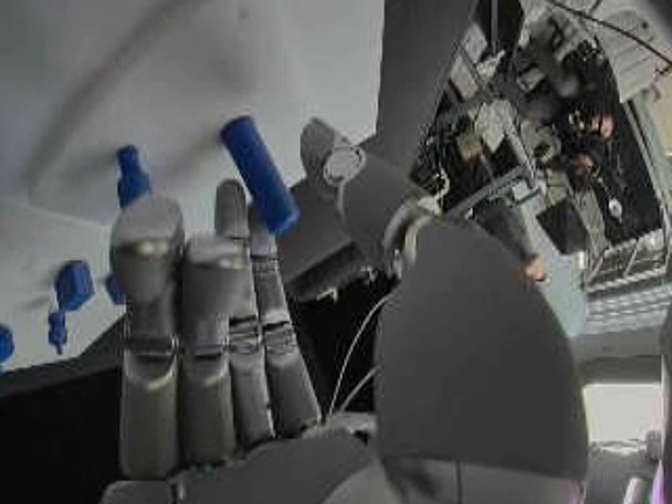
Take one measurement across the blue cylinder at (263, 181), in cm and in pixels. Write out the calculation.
Actual size: about 4.8 cm
Opposite edges: (233, 120), (286, 227)
Size in pixels = sqrt((286 - 233)^2 + (227 - 120)^2) = 119 px
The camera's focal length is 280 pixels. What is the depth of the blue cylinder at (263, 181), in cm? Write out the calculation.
Distance = focal length * actual size / size in pixels = 280 * 4.8 / 119 = 11.3 cm
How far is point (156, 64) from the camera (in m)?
0.07
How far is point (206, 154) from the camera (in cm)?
13.0
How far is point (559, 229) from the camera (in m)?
2.28
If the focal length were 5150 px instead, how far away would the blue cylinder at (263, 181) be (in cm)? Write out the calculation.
Distance = focal length * actual size / size in pixels = 5150 * 4.8 / 119 = 207.7 cm
